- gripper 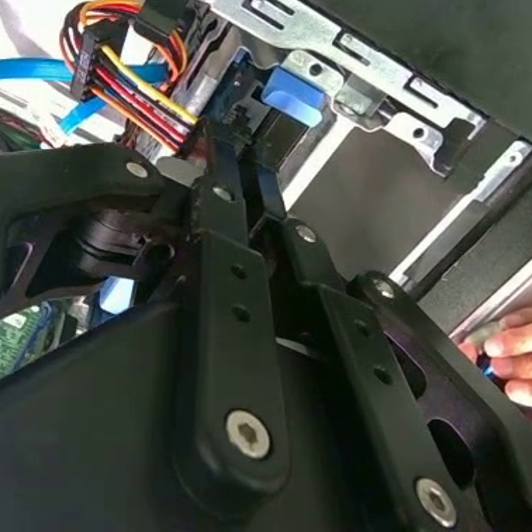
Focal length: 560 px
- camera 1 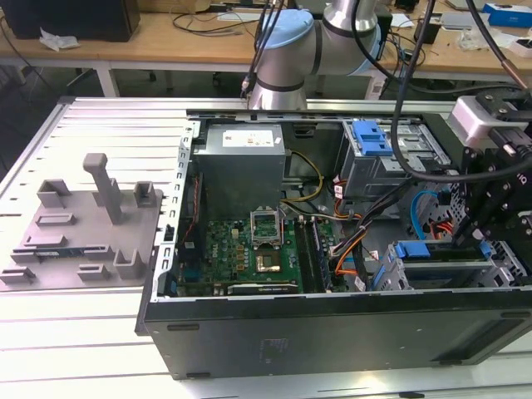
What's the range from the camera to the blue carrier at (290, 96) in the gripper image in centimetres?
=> Around 14.9 centimetres.
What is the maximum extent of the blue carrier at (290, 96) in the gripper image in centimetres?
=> Around 1.7 centimetres.
